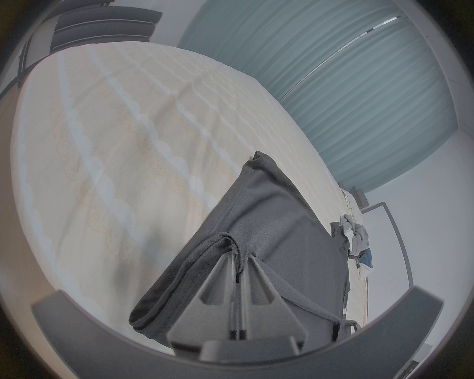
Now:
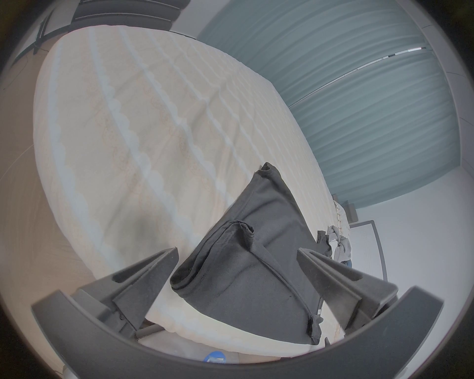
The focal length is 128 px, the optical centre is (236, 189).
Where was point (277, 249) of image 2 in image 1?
[285, 255]
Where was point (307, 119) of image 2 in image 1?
[299, 109]
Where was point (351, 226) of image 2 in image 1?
[363, 211]
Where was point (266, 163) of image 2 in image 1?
[257, 152]
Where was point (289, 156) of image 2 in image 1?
[285, 145]
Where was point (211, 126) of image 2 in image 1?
[182, 119]
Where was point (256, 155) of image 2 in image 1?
[243, 145]
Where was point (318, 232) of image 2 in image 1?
[331, 224]
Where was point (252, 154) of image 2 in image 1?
[238, 145]
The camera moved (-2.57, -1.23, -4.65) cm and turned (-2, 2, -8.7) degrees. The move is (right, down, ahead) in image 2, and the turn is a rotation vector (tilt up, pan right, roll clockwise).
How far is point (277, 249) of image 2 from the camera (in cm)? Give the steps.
Same point in image 1: (285, 255)
Lens distortion: too large to triangulate
Depth by eye ≈ 22.6 cm
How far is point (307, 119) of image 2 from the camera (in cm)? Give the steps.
Same point in image 1: (299, 109)
Lens distortion: too large to triangulate
Depth by eye ≈ 124.1 cm
